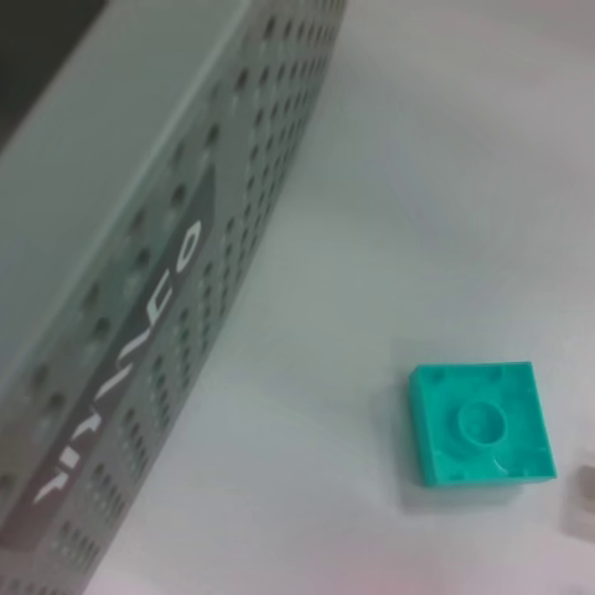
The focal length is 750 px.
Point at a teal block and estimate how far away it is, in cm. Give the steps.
Position in the image: (476, 412)
Endpoints: (415, 429), (542, 417)
Apparent span = √((542 - 415)² + (429 - 417)²) = 128 px
Actual span ≈ 3.3 cm
Depth = focal length × actual span / apparent span = 750 × 3.3 / 128 = 19.3 cm
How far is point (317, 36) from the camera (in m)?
0.162
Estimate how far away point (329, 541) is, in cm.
19.7
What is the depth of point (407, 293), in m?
0.224
